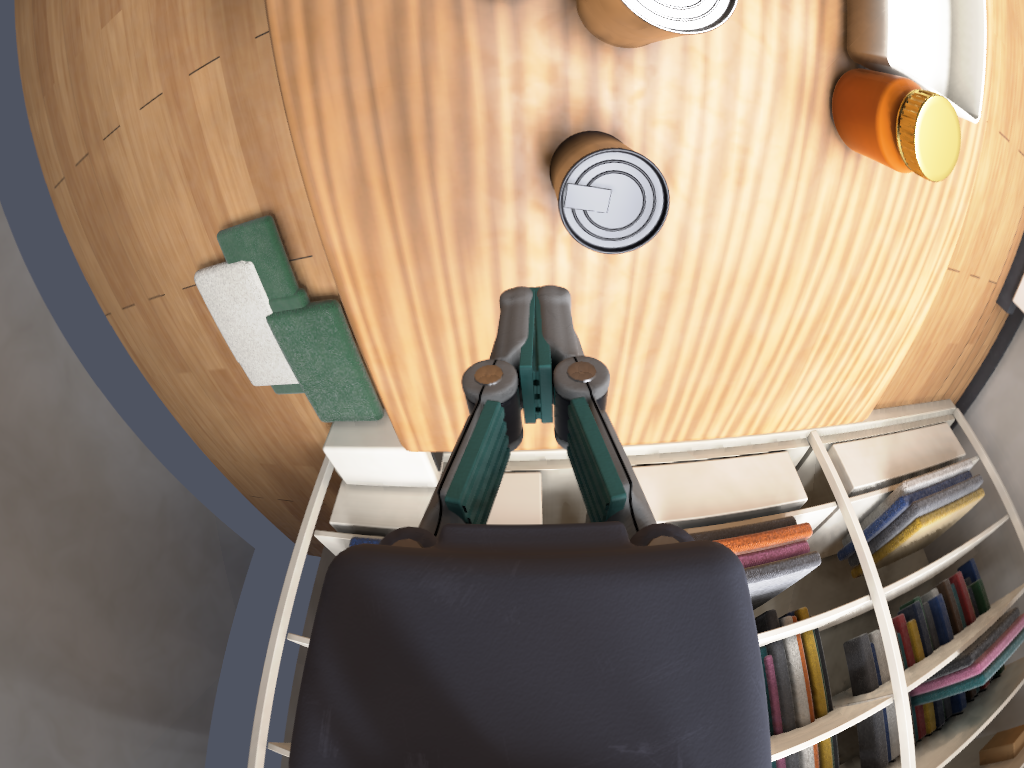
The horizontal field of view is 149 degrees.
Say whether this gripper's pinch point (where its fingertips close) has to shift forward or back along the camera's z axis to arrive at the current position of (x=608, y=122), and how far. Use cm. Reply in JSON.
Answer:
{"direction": "forward", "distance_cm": 8.4}

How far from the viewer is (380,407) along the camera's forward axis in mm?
1412

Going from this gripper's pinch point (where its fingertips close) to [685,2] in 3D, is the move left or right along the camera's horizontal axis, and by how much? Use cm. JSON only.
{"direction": "right", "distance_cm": 6.6}

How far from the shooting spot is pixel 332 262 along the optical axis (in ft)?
0.981

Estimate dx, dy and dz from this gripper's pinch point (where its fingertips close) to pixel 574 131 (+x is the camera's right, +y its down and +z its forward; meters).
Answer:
(0.034, -0.155, 0.091)

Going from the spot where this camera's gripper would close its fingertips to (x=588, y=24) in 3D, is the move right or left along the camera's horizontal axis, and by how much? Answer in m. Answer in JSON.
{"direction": "right", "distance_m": 0.038}

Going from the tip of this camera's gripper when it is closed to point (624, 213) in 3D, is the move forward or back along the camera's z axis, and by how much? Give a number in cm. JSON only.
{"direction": "forward", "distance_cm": 6.0}

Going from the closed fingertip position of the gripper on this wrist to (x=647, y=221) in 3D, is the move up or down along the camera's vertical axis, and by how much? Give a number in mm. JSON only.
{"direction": "up", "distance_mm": 74}

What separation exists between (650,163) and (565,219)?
56mm

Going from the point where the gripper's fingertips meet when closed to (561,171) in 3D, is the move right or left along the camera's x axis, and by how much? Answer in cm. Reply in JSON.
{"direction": "right", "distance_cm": 1.9}

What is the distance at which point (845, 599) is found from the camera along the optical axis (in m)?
1.450

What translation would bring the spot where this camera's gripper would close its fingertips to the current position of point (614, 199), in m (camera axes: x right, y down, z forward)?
(0.047, -0.082, 0.055)

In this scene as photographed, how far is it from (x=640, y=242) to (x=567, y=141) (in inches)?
3.57

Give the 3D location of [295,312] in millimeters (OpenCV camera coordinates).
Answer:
(-683, -226, 1091)

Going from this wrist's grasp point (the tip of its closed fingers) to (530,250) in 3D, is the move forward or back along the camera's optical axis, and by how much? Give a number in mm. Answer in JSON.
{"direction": "forward", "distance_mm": 157}

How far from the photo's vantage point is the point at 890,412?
1.404 metres

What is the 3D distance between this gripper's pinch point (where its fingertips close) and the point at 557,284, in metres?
0.191

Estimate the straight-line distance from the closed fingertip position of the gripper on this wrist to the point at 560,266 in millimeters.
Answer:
185

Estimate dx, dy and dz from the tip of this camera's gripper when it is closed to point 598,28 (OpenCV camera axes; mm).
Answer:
(42, -192, 23)

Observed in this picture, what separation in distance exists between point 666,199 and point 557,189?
6.1cm
